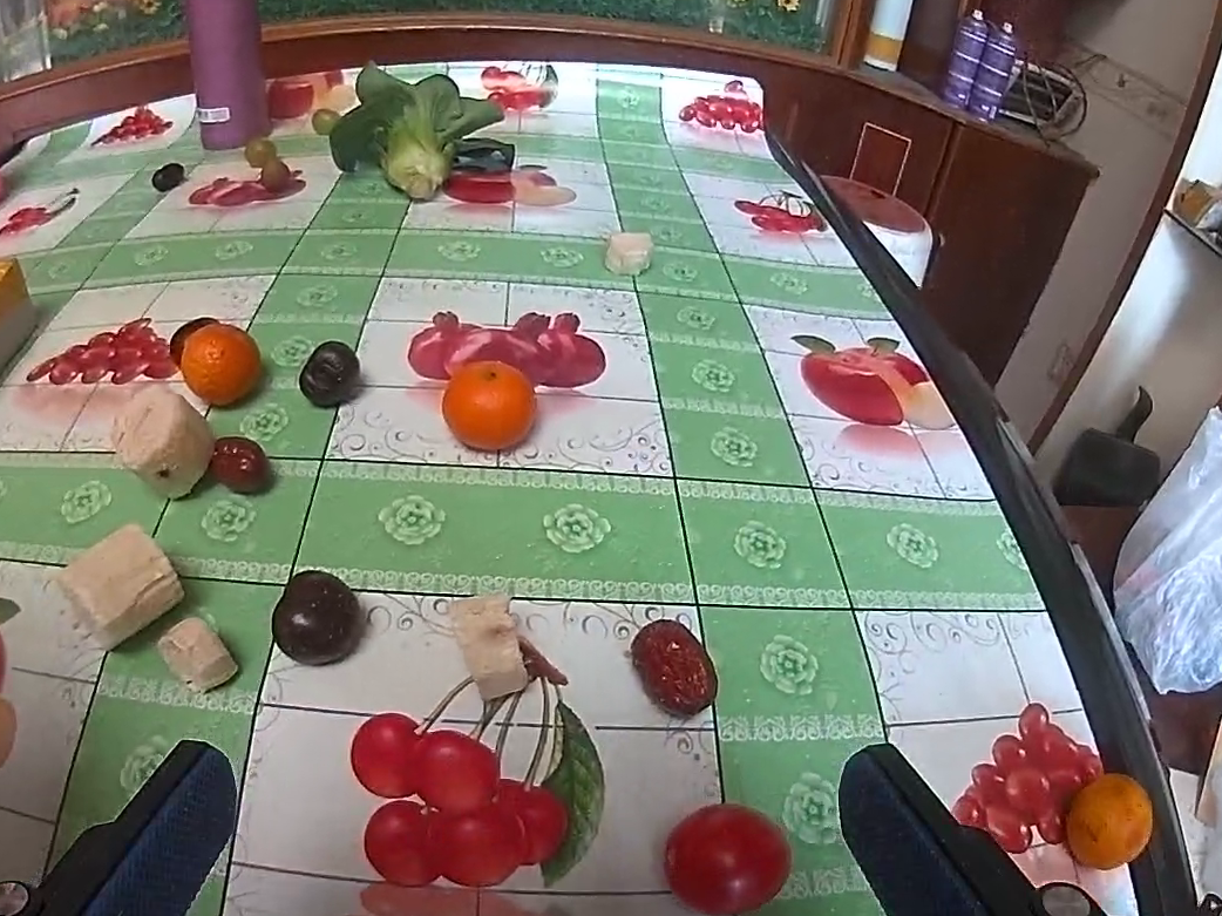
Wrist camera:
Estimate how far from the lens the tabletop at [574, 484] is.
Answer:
27 centimetres
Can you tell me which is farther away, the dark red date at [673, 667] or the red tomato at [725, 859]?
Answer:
The dark red date
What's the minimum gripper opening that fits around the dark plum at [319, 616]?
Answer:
3 centimetres
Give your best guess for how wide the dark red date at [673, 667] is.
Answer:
2 centimetres
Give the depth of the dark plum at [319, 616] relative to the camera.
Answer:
20 centimetres
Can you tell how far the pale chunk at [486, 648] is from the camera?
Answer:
19 centimetres
